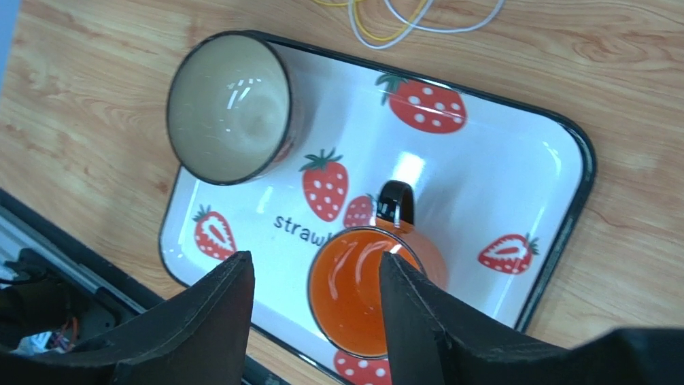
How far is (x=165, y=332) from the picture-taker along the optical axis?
3.00 inches

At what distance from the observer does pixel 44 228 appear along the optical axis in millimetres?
565

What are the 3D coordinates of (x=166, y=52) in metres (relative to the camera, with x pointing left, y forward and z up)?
(0.197, 0.485, 0.157)

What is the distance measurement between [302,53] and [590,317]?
12.45 inches

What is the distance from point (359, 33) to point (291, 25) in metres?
0.072

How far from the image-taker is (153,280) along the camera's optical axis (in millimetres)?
485

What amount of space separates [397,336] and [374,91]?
0.995 ft

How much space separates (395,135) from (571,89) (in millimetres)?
134

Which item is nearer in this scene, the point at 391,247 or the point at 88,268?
the point at 391,247

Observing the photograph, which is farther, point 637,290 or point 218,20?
point 218,20

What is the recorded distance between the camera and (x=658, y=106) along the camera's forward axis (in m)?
0.312

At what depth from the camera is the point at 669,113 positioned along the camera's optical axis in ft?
1.017

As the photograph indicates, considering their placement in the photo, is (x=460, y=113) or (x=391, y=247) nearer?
(x=391, y=247)

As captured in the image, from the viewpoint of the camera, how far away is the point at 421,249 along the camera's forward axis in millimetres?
301

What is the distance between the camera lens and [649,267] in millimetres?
310

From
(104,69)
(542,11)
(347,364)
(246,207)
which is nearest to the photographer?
(542,11)

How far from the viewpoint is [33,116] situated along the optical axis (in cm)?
57.3

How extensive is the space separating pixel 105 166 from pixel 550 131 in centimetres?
47.8

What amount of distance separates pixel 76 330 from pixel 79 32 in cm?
37.4

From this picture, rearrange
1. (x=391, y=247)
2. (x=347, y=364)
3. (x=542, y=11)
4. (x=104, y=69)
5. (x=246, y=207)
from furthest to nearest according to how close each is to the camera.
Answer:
(x=104, y=69) > (x=246, y=207) > (x=347, y=364) > (x=542, y=11) > (x=391, y=247)

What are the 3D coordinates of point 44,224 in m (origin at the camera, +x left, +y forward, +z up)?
(0.402, 0.564, -0.043)

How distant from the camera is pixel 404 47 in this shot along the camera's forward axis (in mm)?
381

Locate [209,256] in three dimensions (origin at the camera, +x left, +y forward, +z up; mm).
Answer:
(139, 450, -67)
